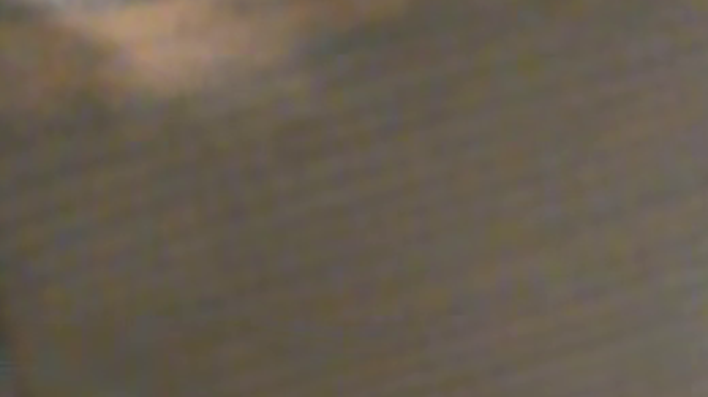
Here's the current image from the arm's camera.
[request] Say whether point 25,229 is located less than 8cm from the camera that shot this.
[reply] No.
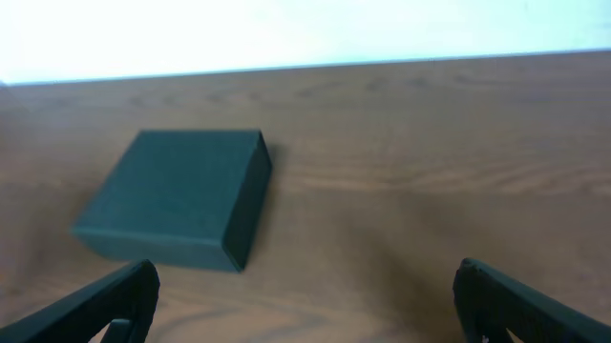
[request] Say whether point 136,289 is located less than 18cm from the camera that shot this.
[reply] Yes.
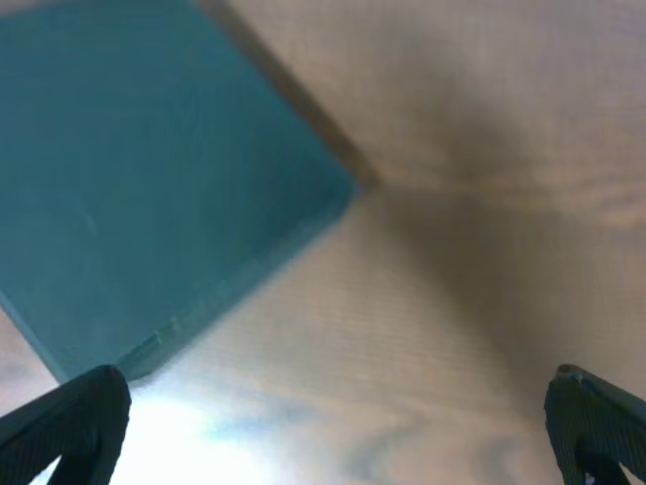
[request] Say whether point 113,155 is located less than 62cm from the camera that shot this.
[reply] Yes.
